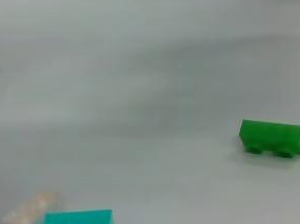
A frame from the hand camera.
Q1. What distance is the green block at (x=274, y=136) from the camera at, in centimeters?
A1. about 34.2 centimeters

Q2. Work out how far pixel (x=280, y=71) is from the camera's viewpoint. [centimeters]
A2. about 45.2 centimeters

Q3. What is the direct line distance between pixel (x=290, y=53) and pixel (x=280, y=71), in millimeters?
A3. about 34 millimeters

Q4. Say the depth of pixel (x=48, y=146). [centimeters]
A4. about 38.7 centimeters

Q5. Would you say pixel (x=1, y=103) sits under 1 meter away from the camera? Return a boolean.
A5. true

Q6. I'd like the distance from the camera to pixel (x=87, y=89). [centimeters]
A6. about 46.5 centimeters

